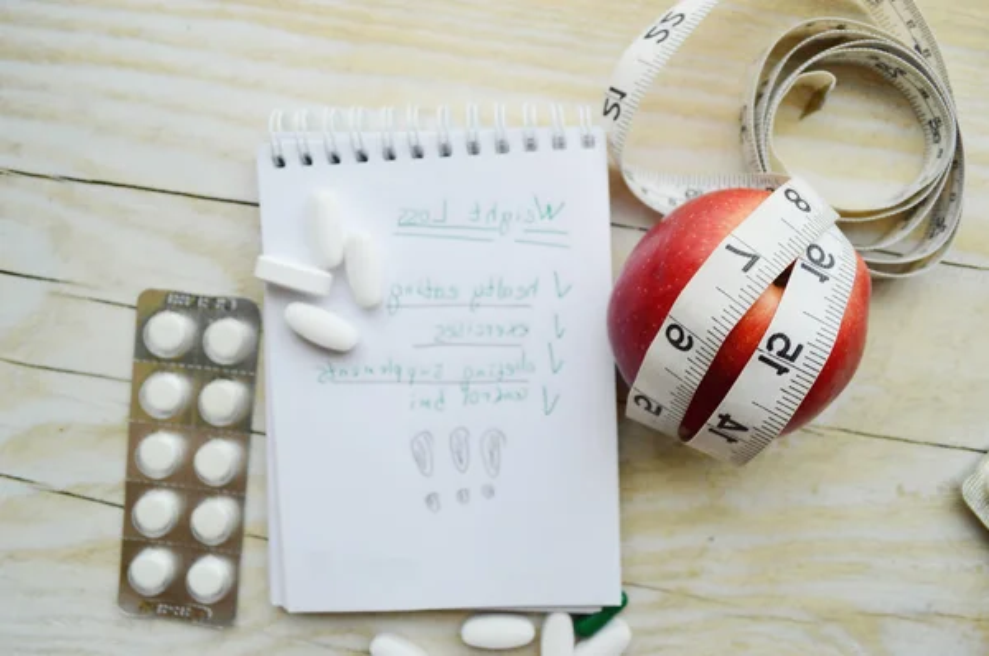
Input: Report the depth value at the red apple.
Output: The camera sees the red apple at a depth of 34.2 cm.
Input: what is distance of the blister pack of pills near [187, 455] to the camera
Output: The distance between the lens and the blister pack of pills near [187, 455] is 39.7 cm.
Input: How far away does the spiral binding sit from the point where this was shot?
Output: In camera coordinates, the spiral binding has a depth of 38.6 cm.
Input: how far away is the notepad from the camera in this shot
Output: The picture puts the notepad at a depth of 39.0 cm.
